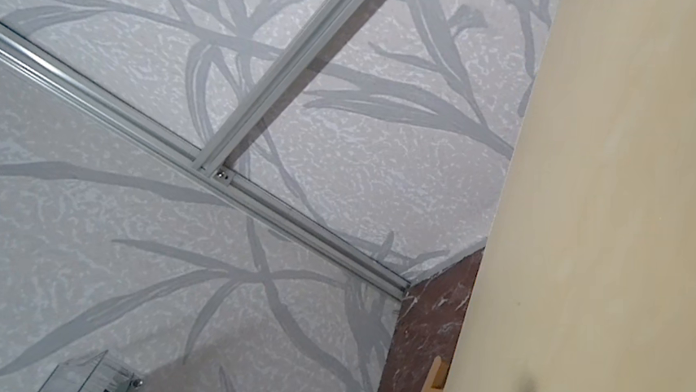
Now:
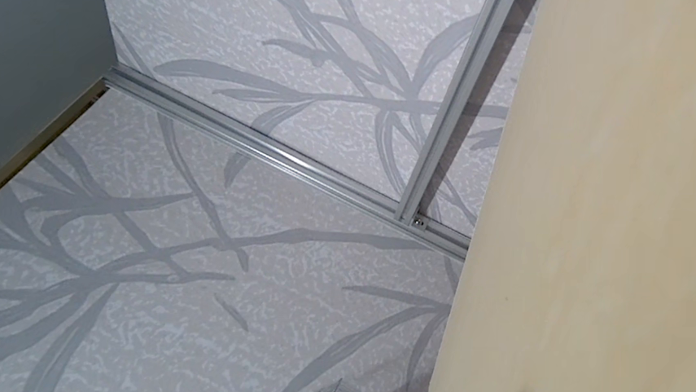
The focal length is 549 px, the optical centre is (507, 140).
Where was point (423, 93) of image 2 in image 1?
[260, 34]
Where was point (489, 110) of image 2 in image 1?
[336, 69]
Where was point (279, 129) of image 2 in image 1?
[46, 34]
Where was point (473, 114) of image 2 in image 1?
[316, 70]
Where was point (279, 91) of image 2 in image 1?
out of view
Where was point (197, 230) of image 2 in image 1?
out of view
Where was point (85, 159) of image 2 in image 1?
out of view
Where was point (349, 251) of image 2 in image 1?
[126, 197]
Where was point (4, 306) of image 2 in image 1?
out of view
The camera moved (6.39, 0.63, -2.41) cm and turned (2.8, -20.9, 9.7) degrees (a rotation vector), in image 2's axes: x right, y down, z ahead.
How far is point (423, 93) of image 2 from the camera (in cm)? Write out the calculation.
Match in image 1: (260, 34)
Lens distortion: small, but non-square pixels can throw off triangulation
Depth ~ 79.6 cm
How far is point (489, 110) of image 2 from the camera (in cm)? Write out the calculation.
Match in image 1: (336, 69)
Lens distortion: small
With the camera's turn undone = (336, 69) rotated by (-2.8, 20.9, -9.7) degrees = (534, 111)
Shift in x = 534 - 489 = 45 px
Pixels from centre = 534 - 507 = 27 px
Depth = (focal length * move right - pixels from centre * move ahead) / shift = (549 * 6.39 - 27 * (-2.41)) / 45 = (3508.11 - (-65.07)) / 45 = 3573.18 / 45 = 79.4 cm
